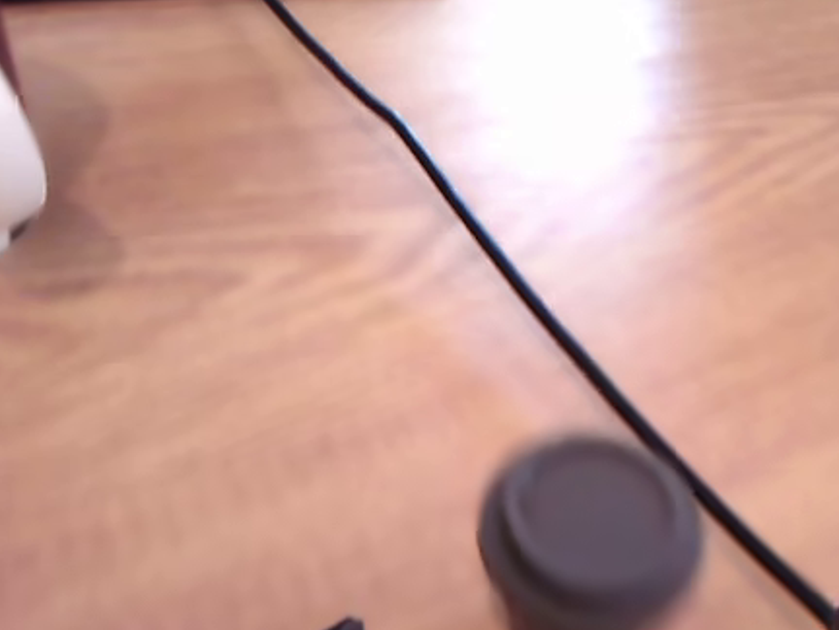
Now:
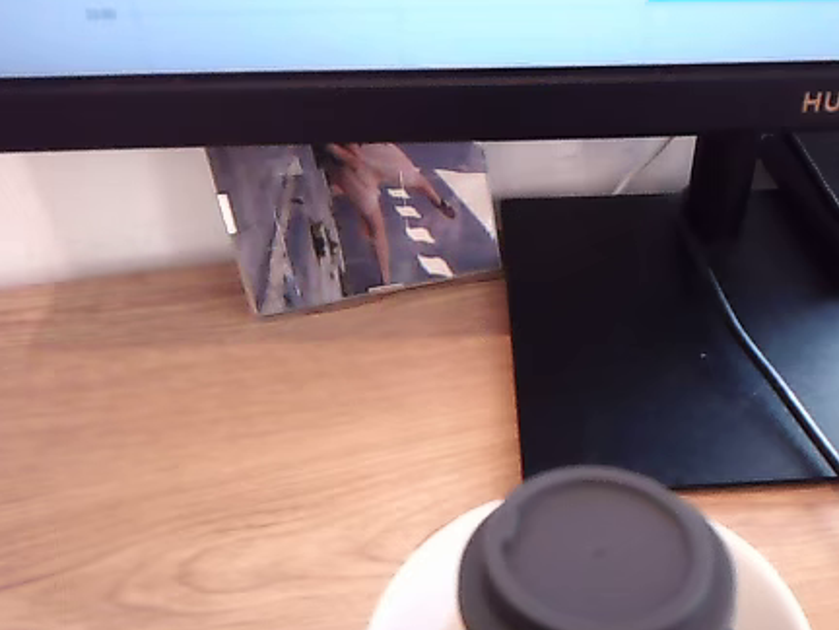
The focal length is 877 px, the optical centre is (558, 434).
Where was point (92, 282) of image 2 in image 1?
out of view
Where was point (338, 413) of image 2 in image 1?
out of view
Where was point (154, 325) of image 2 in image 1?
out of view
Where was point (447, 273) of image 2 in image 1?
out of view
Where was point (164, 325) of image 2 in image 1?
out of view
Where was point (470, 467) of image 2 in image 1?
out of view
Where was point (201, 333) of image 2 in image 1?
out of view
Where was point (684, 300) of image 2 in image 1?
out of view
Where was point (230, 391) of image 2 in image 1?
out of view
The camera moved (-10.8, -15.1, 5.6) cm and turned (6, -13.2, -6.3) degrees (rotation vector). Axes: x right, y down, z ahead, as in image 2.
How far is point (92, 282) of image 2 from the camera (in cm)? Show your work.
In image 1: out of view, so can't triangulate
Depth ≈ 38.6 cm
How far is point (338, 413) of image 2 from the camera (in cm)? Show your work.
In image 1: out of view, so can't triangulate
Depth ≈ 33.0 cm
